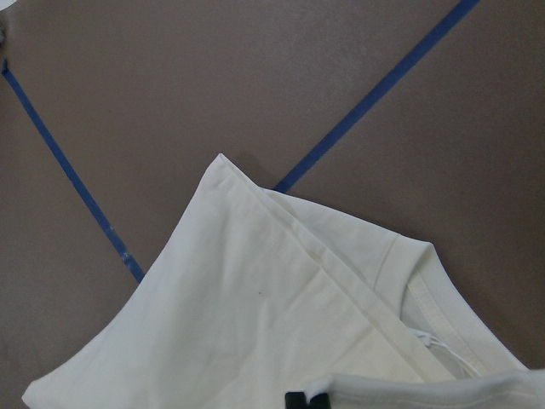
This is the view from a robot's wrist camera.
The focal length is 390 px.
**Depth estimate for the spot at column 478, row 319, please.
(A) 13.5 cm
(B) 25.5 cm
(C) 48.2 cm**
B

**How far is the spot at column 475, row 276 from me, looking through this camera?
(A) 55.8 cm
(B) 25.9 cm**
B

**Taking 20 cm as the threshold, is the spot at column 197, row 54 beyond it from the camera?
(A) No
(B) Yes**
B

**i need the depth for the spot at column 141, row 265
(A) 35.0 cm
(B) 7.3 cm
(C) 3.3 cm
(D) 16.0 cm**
A

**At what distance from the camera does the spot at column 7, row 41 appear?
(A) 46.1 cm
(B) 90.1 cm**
A

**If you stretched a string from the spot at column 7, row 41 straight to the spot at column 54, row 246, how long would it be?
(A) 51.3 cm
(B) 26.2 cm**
B

